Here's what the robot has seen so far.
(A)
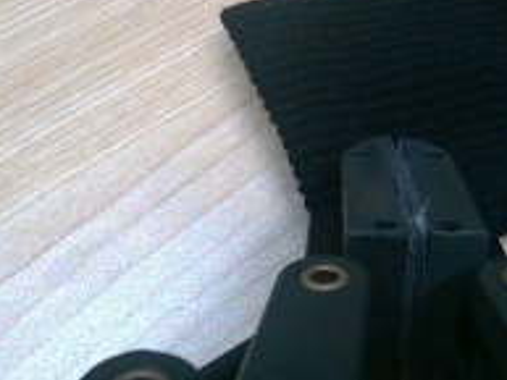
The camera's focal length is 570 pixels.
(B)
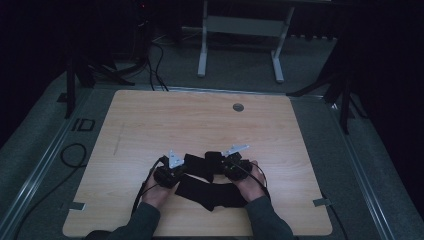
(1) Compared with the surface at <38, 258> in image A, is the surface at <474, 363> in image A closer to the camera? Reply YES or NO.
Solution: YES.
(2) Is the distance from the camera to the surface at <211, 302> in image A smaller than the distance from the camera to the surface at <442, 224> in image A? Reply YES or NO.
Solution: NO.
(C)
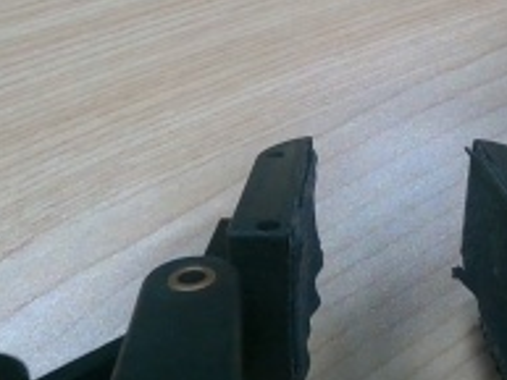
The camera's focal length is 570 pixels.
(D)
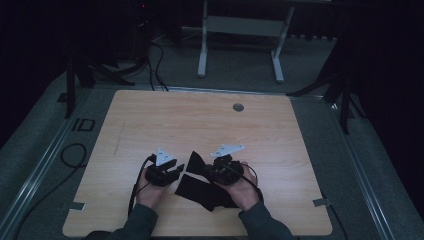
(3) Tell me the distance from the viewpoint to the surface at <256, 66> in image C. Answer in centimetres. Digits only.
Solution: 16.5
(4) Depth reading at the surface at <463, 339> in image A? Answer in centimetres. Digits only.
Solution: 7.3
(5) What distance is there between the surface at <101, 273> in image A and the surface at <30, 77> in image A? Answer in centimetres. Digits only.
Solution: 5.5
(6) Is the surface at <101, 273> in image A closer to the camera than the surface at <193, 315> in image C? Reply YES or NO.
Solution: NO.
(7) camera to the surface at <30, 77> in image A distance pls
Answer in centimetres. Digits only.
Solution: 14.2
